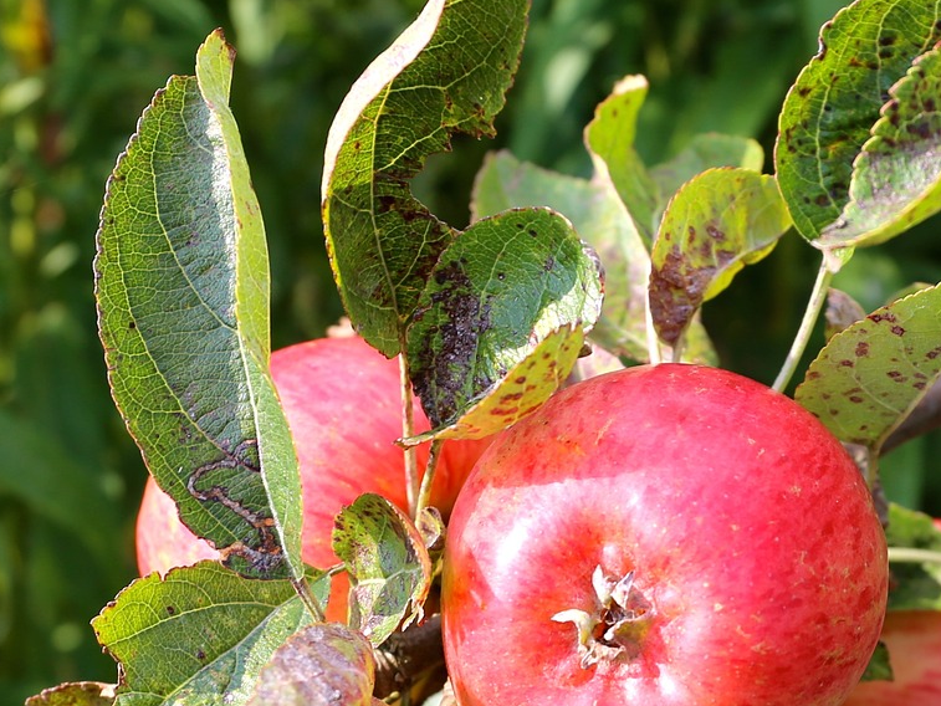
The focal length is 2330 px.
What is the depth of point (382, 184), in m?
0.339
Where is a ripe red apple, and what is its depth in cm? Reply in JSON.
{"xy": [659, 588], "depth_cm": 32.5}
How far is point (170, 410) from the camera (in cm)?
33.9
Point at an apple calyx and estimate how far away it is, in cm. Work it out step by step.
Position in the image: (609, 619)
Edge pixels: (587, 665), (632, 568)
Size in the image = sqrt((632 - 587)^2 + (665 - 568)^2) = 107 px
Real size: about 1.5 cm
Depth = focal length * real size / size in the image = 2330 * 1.5 / 107 = 32.7 cm
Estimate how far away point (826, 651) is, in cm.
32.4
